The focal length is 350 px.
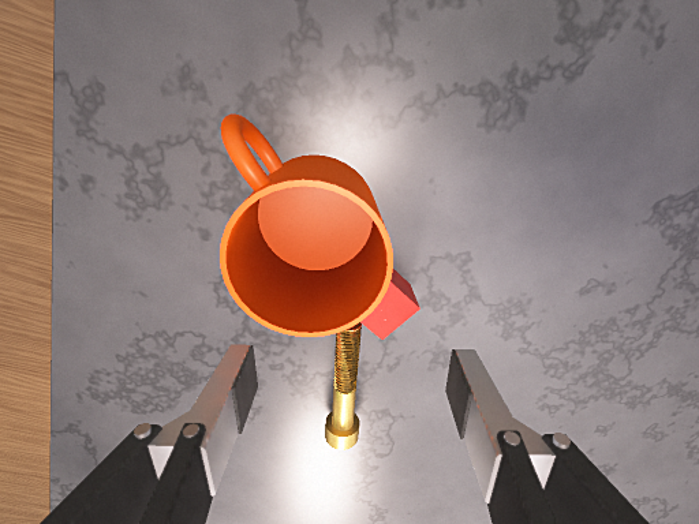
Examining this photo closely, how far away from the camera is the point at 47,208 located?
0.988 m

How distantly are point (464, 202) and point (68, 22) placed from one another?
0.871ft

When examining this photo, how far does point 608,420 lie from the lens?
0.351 metres

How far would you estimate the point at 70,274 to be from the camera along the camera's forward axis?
26.6 centimetres

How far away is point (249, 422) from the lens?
1.099 feet

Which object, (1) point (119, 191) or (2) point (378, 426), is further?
(2) point (378, 426)

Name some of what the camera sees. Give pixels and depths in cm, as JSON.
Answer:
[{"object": "mug", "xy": [302, 240], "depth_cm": 25.7}, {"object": "bolt", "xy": [344, 390], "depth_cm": 29.1}, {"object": "block", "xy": [392, 307], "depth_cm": 24.5}]

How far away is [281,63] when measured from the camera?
0.700 feet

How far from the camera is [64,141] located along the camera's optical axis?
0.227m

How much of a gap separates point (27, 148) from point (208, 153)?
1.041m

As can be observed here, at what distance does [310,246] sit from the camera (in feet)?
0.849

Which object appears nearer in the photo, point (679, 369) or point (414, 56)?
point (414, 56)

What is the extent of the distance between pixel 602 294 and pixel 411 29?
25.0 centimetres

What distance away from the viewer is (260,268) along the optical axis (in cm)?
22.6

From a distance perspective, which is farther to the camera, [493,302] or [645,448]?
[645,448]

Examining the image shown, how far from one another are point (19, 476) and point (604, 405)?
2.063 m

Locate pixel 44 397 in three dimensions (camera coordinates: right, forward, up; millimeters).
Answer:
(-1097, 1269, -489)

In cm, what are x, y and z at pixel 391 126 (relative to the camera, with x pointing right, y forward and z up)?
(2.7, 23.0, 8.9)
